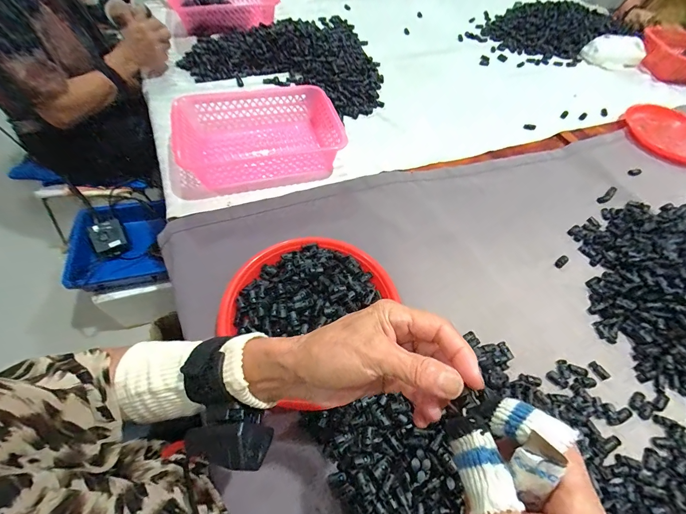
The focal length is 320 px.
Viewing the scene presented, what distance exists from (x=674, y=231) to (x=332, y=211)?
0.66 meters

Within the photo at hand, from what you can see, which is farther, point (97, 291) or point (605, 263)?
point (97, 291)

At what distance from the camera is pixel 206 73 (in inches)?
32.93

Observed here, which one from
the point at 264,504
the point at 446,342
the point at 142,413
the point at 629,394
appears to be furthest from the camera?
the point at 629,394

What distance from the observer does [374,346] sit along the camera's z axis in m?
0.20

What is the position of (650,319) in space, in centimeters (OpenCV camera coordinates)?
(49.3, 10.1, 51.3)

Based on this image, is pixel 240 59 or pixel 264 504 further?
pixel 240 59

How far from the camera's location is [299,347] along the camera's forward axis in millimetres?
216

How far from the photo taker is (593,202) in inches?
27.06

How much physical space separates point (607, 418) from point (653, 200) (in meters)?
0.52

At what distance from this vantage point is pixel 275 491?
37.2 cm

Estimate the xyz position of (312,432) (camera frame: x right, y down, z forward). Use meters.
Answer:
(-0.038, 0.218, 0.398)

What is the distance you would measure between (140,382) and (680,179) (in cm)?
109.2

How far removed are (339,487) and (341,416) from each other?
0.07 meters

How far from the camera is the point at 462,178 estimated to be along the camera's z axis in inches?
26.09

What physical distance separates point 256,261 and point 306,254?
3.14 inches

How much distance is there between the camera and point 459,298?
52.3cm

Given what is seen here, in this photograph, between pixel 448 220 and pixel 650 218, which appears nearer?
pixel 448 220

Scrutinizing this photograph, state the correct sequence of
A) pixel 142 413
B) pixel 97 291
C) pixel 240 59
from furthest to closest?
pixel 240 59 > pixel 97 291 > pixel 142 413

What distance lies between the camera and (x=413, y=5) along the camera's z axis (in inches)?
46.38

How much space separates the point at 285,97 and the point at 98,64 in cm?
52.8

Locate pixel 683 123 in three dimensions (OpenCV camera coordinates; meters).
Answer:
(0.876, -0.344, 0.825)

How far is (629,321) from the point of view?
0.52m
